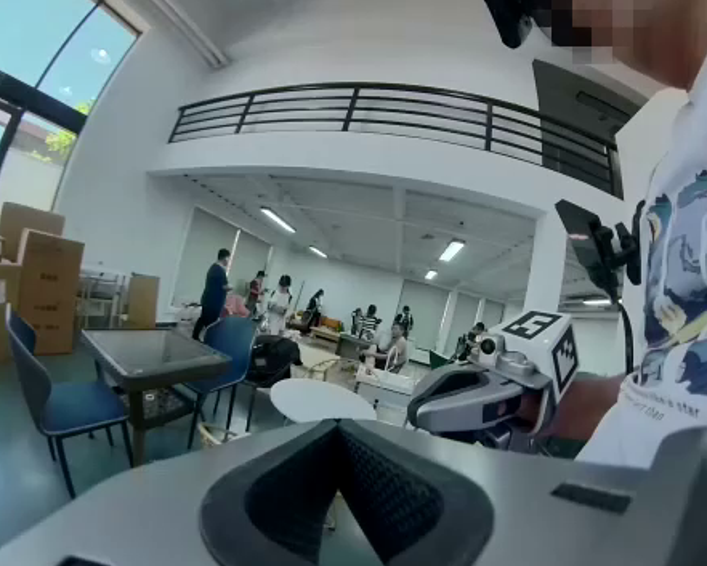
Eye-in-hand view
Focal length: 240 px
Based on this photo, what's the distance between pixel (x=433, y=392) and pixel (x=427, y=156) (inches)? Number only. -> 101.6
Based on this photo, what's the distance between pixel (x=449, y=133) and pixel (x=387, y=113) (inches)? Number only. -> 29.9
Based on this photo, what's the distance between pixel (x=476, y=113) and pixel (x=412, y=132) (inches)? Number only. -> 32.2
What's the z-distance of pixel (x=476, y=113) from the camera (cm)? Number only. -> 241.5
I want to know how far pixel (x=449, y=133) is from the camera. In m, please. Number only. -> 2.477
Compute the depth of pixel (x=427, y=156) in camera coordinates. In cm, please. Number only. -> 229.5
